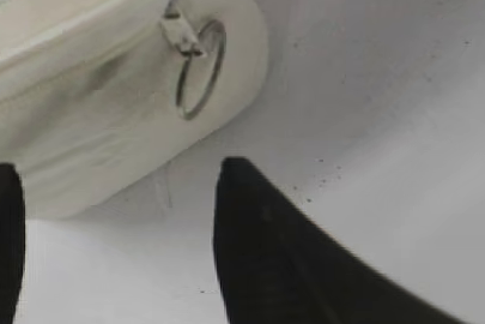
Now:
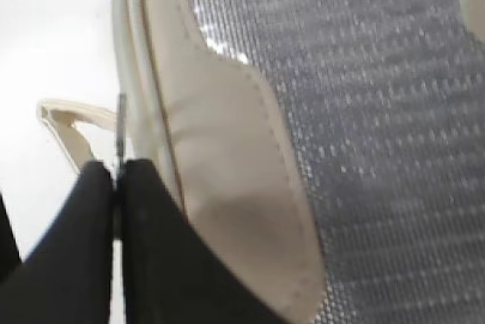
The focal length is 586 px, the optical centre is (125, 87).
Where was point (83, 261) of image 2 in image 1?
on the gripper
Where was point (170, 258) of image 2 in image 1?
on the gripper
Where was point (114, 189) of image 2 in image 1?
on the gripper
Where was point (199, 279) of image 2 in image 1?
on the gripper
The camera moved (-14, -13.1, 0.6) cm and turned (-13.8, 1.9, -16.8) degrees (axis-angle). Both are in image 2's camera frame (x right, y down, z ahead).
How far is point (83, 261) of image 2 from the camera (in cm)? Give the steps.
In image 1: it moves with the camera, so can't triangulate
Estimated depth ≈ 8.2 cm
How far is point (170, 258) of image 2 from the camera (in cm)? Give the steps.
In image 1: it moves with the camera, so can't triangulate
Estimated depth ≈ 8.2 cm
